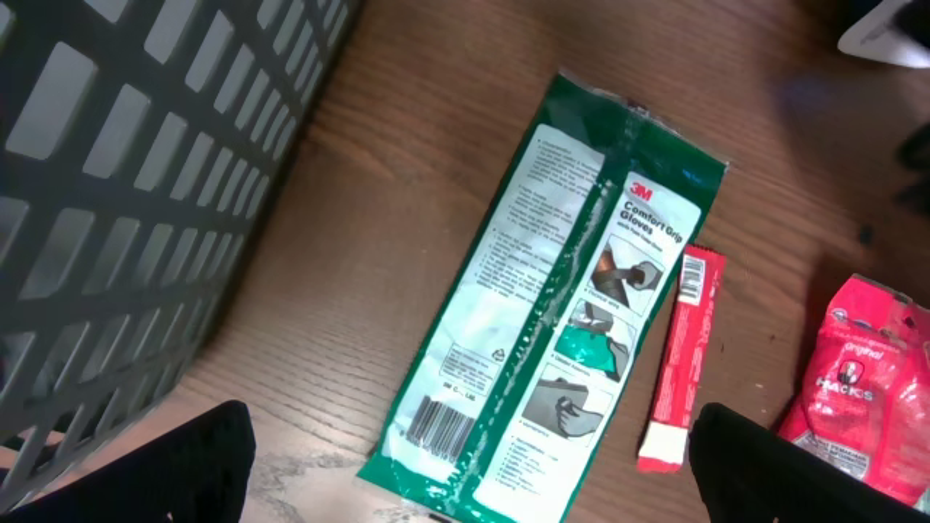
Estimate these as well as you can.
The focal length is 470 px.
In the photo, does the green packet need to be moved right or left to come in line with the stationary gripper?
left
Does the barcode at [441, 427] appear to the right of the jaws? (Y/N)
N
